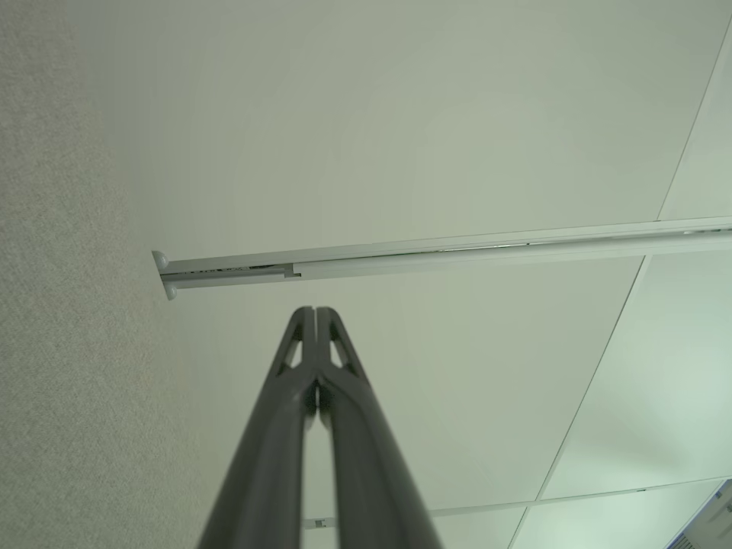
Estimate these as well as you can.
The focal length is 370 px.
The distance from the camera to the spot at pixel 94,419 is 22 centimetres.
Comparing the spot at pixel 370,210 with the spot at pixel 258,65, the nearer to the camera is the spot at pixel 258,65.
Measured from the camera, the closer of the spot at pixel 626,489 and the spot at pixel 107,165 is the spot at pixel 107,165.
From where the picture was taken, the spot at pixel 674,389 is about 108 centimetres away.
From the lens, the spot at pixel 533,502 is about 129 centimetres away.
A straight line from the spot at pixel 626,489 to the spot at pixel 370,210 would be 135 centimetres long.
The segment joining the spot at pixel 533,502 and the spot at pixel 674,389 has a length of 58 centimetres.
